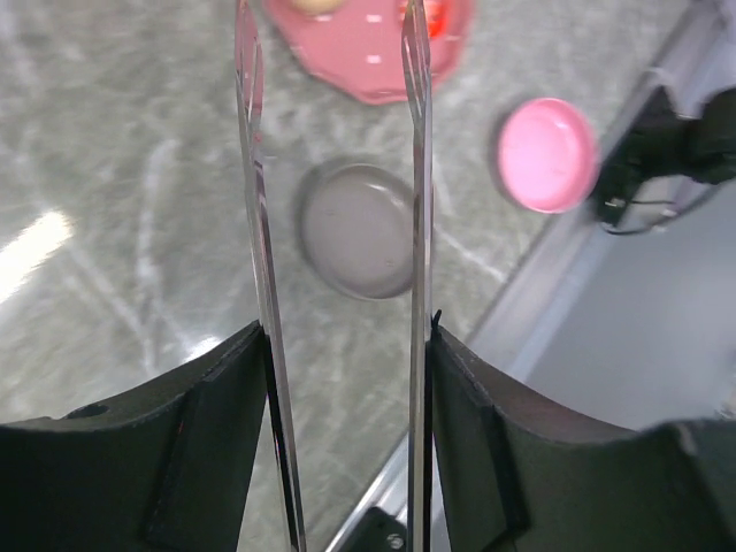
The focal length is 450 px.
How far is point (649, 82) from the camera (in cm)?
56.3
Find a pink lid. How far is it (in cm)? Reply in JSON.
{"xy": [547, 152], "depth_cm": 47.0}
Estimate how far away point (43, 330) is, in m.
0.280
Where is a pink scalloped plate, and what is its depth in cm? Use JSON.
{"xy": [349, 46], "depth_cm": 35.5}
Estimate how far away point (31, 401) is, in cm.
28.0
